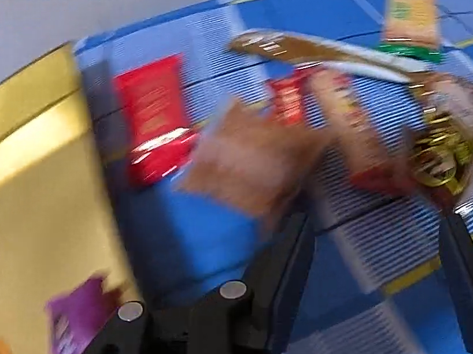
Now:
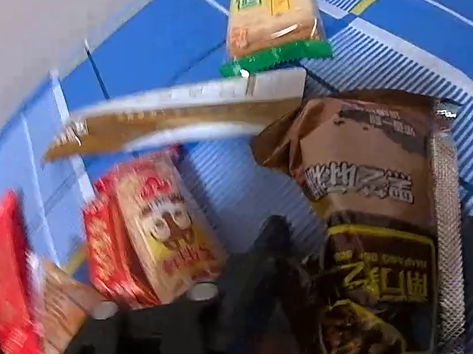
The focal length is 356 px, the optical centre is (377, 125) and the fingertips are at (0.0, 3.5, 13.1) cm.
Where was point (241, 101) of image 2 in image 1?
[398, 65]
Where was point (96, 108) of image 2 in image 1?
[286, 32]
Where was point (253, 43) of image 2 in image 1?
[400, 38]
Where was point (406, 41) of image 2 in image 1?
out of view
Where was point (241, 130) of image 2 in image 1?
[392, 78]
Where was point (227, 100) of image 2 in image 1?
[383, 61]
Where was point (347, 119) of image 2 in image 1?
[456, 83]
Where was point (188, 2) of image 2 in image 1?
out of view
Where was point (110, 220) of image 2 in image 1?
[298, 89]
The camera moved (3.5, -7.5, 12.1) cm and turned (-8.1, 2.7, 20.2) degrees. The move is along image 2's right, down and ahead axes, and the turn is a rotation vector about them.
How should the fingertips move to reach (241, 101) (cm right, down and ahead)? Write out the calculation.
In image 1: (398, 65)
Lens distortion: small
Corrected for the turn = (398, 65) rotated by (8.1, -2.7, -20.2) degrees = (350, 12)
Shift in x = 350 − 241 = 109 px
Pixels from centre = 350 − 377 = -27 px
Depth = (focal length × move right − pixels from centre × move ahead) / shift = (356 × 3.5 − (-27) × 12.1) / 109 = (1246 − (-326.7)) / 109 = 1572.7 / 109 = 14.4 cm
Right of the camera ≈ -5.8 cm
Down from the camera ≈ -1.0 cm
Offset = (right, down, depth) − fingertips = (-5.8, -1.0, 14.4) − (0.0, 3.5, 13.1) = (-5.8, -4.5, 1.3) cm
Between the fingers? no
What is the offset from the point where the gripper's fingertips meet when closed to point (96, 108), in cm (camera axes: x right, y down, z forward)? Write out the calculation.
In image 1: (286, 32)
Lens distortion: too large to triangulate
Estimated depth ≈ 15.2 cm
Right of the camera ≈ -15.6 cm
Down from the camera ≈ -1.0 cm
Offset = (right, down, depth) − fingertips = (-15.6, -1.0, 15.2) − (0.0, 3.5, 13.1) = (-15.6, -4.5, 2.1) cm
Between the fingers? no
